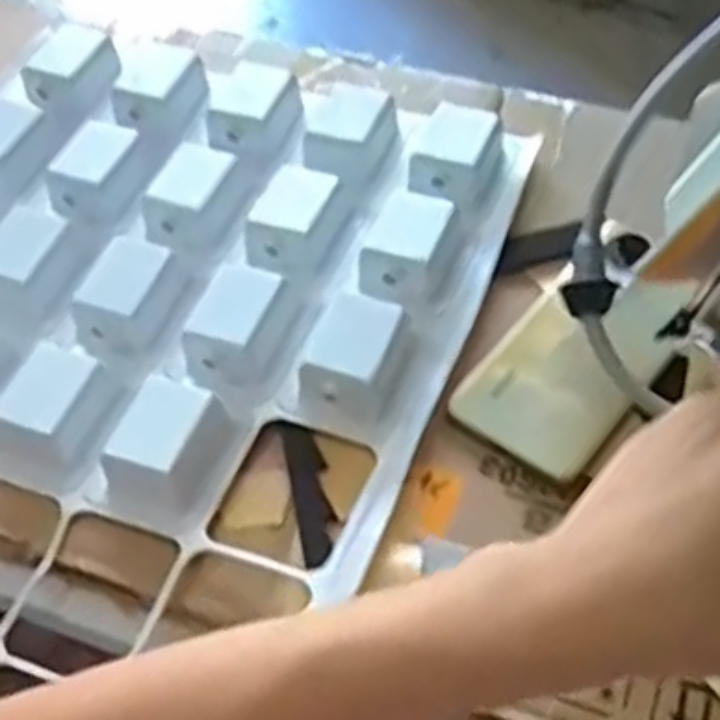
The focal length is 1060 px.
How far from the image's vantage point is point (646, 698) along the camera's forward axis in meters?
0.45

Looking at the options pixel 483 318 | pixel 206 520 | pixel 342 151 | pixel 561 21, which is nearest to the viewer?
pixel 206 520

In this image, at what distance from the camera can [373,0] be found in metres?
1.80

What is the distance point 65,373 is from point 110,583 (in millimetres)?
108

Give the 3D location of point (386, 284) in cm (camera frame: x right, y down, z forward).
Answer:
(1.5, -4.1, 57.7)

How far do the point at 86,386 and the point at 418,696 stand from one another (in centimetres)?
28.7

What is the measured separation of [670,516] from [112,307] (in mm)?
344

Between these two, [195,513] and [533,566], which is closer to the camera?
[533,566]

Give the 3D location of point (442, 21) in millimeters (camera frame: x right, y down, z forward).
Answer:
(135, -556, 1766)

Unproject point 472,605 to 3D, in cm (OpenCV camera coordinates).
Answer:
(3.3, 7.3, 31.3)

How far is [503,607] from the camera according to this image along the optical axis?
0.31 meters

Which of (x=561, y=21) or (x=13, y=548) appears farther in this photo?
(x=561, y=21)

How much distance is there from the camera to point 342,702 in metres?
0.31

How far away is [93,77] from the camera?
2.302 ft

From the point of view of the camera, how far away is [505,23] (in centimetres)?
174.5

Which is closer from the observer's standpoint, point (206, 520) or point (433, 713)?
point (433, 713)

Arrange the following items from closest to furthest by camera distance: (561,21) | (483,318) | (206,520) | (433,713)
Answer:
(433,713)
(206,520)
(483,318)
(561,21)

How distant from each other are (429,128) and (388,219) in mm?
92

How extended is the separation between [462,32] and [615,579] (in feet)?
5.21

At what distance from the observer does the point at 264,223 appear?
59.5 cm

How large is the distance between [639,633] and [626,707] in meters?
0.17

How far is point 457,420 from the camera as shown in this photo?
1.784 ft

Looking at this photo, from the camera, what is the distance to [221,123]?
2.166 feet
